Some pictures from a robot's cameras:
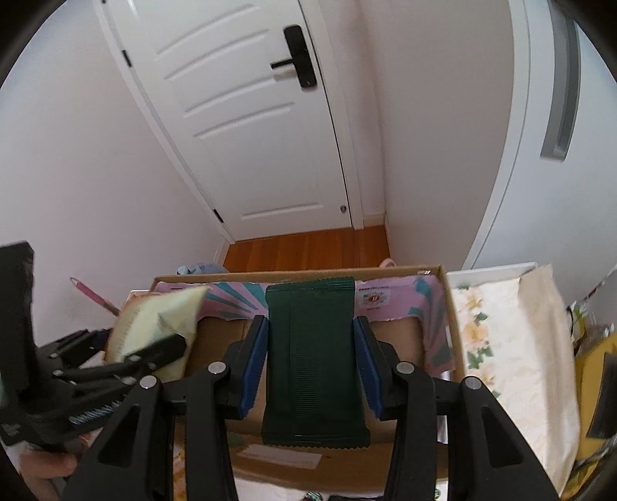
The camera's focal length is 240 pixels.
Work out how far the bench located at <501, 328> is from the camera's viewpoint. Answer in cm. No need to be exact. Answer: I'd say 21 cm.
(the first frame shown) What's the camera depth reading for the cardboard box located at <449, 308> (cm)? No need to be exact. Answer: It's roughly 15 cm from the lens.
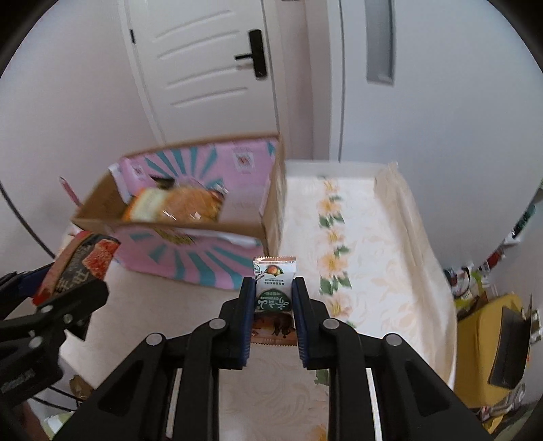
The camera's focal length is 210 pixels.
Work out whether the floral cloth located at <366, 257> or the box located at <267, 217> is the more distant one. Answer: The floral cloth is more distant.
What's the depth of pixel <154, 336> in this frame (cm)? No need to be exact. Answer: It's roughly 6 cm from the lens.
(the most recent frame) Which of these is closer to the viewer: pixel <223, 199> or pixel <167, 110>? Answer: Pixel <223, 199>, it seems.
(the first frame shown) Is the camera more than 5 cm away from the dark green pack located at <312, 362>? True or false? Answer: True.
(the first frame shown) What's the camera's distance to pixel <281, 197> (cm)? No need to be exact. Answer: It's roughly 118 cm from the lens.
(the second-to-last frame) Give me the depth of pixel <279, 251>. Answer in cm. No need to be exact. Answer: It's about 135 cm away.
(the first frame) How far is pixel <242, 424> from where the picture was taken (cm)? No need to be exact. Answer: Its depth is about 21 cm.
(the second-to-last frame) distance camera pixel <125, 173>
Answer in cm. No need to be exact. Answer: Estimated at 71 cm.
